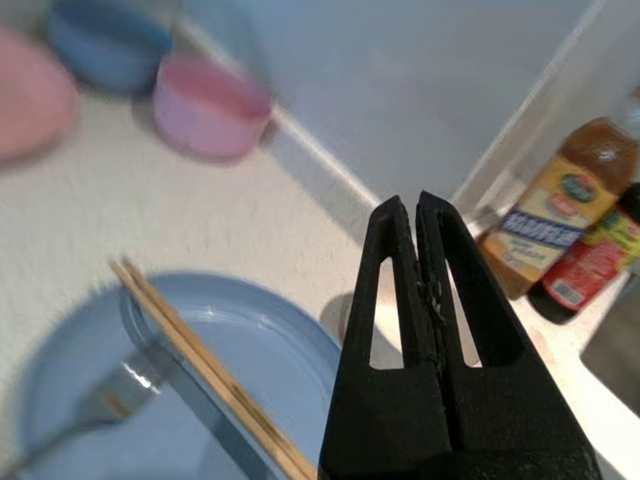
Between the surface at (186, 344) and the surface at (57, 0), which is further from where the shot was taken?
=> The surface at (57, 0).
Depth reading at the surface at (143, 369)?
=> 315 millimeters.
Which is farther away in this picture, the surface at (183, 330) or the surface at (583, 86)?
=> The surface at (583, 86).
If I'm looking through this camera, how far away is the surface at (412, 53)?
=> 418 millimeters.
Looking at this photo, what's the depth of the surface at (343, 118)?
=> 482 millimeters.
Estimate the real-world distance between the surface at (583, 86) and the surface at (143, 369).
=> 464 millimeters.
